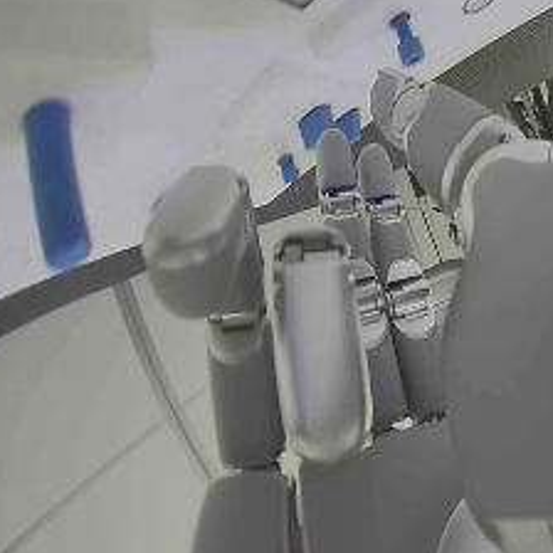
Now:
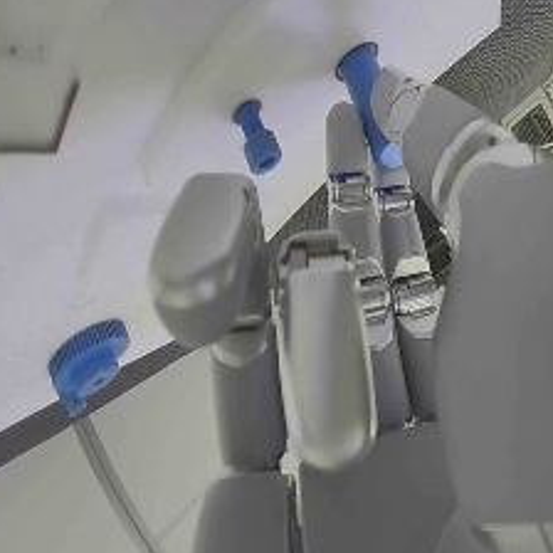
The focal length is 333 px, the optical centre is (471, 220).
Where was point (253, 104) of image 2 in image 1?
[405, 16]
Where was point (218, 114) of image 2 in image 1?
[377, 16]
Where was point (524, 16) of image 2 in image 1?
out of view
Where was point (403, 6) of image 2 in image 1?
out of view
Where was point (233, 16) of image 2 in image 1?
out of view
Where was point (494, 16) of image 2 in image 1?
out of view
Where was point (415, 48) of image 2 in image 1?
out of view
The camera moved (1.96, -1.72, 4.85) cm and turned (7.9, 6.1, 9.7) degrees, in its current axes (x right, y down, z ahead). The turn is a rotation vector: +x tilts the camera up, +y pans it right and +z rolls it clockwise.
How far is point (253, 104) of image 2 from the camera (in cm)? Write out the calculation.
Same point in image 1: (405, 16)
Lens distortion: too large to triangulate
Estimated depth ≈ 10.4 cm
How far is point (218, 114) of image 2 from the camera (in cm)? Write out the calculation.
Same point in image 1: (377, 16)
Lens distortion: too large to triangulate
Estimated depth ≈ 9.5 cm
